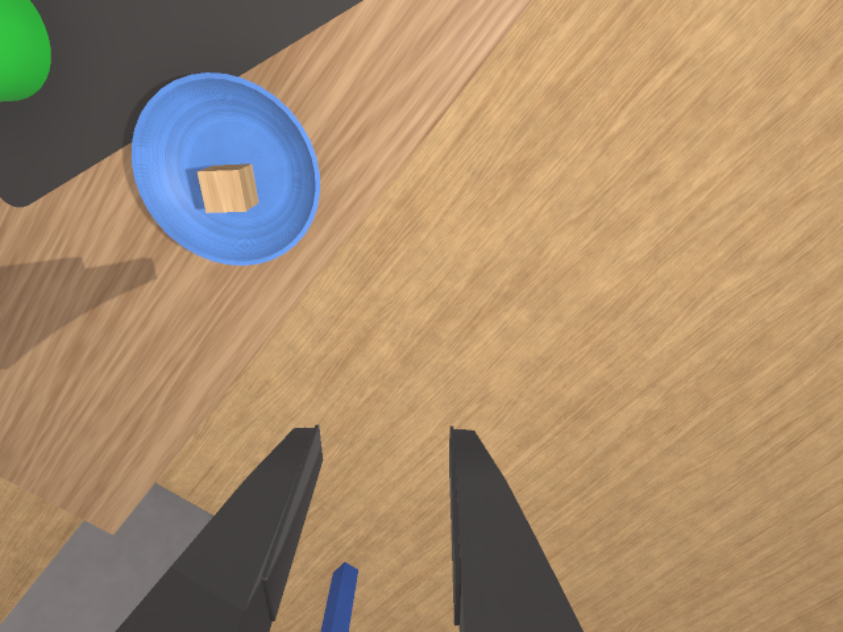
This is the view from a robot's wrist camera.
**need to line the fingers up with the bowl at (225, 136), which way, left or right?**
Hmm, left.

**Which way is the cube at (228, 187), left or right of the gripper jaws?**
The answer is left.

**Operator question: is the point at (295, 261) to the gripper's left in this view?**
Yes

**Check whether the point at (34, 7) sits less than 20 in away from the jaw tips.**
Yes

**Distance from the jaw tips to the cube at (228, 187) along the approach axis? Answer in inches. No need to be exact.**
I'd say 9 in.

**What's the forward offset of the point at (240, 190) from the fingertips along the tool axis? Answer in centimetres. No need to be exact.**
About 22 cm along the axis.

